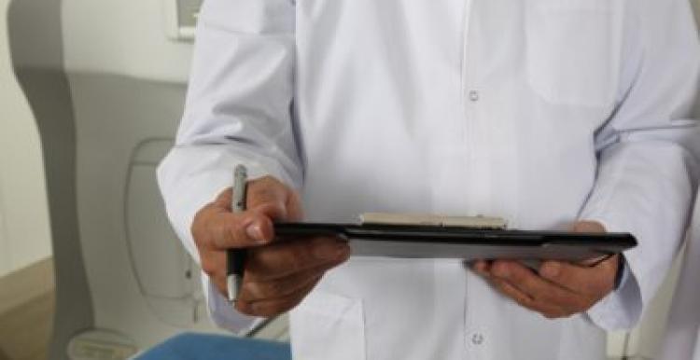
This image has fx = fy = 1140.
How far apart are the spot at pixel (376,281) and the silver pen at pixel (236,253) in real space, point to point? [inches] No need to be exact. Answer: 14 in
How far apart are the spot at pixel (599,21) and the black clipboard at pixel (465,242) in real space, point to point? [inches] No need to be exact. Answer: 18 in
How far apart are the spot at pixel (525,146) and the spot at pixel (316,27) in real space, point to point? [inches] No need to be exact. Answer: 11 in
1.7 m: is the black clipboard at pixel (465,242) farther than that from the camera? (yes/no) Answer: no
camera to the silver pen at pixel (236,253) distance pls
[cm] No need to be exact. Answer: 102 cm
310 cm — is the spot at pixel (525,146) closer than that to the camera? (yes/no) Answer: yes
